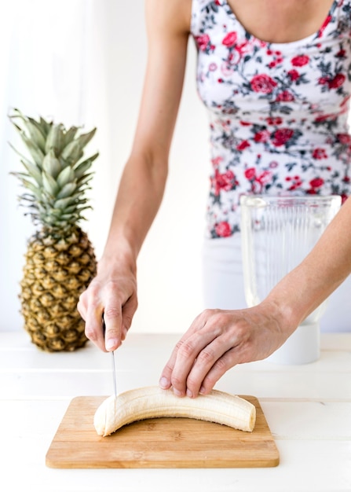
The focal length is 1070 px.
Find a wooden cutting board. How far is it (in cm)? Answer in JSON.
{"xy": [159, 442], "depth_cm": 107.3}
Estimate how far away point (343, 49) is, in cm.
148.9
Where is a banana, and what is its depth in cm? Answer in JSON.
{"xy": [173, 408], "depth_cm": 112.7}
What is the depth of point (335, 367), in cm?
134.0
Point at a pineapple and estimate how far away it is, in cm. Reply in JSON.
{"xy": [54, 232], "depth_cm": 144.5}
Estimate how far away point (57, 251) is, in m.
1.426
